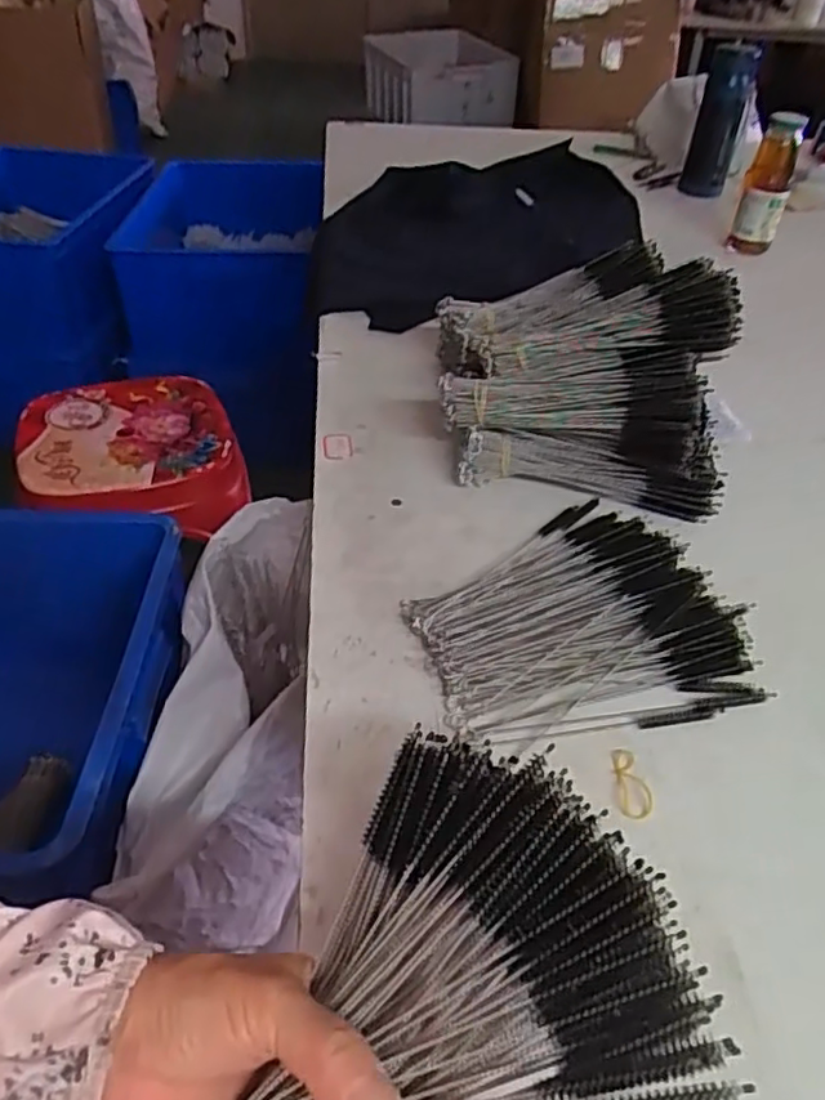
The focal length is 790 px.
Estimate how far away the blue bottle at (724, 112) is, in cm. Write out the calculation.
Edges: (742, 44), (699, 198)
True size: about 23.6 cm
Size in pixels = sqrt((742 - 699)^2 + (198 - 44)^2) = 160 px
Depth = focal length * true size / size in pixels = 790 * 23.6 / 160 = 116.5 cm
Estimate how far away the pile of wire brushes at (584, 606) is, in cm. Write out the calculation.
Edges: (434, 676), (748, 608)
True size: about 21.2 cm
Size in pixels = sqrt((748 - 434)^2 + (676 - 608)^2) = 321 px
Depth = focal length * true size / size in pixels = 790 * 21.2 / 321 = 52.2 cm
